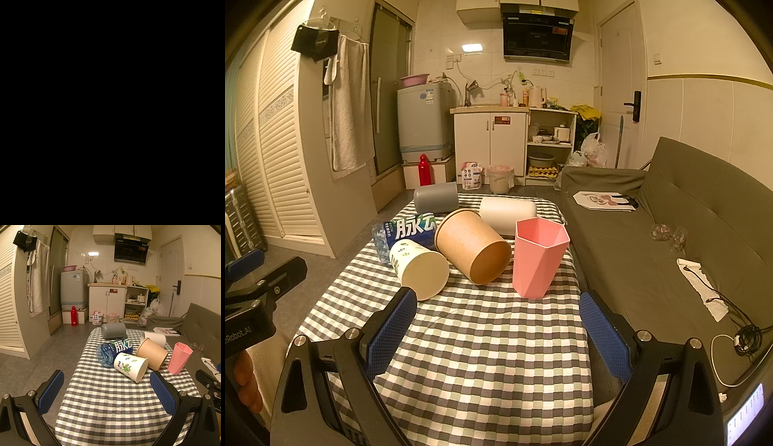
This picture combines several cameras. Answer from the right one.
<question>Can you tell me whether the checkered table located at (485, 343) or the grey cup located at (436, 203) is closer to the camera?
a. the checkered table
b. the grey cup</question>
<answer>a.</answer>
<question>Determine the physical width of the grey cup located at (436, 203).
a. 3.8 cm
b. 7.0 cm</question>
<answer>b.</answer>
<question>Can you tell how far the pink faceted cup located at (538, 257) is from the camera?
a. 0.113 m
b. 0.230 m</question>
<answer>b.</answer>
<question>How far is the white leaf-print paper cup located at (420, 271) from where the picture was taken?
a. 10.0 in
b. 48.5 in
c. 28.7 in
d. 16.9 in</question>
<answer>a.</answer>
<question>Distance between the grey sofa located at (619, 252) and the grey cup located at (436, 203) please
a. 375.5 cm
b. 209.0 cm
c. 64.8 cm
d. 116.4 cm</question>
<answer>c.</answer>
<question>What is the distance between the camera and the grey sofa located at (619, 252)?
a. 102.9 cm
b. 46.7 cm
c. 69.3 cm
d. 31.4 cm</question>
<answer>c.</answer>
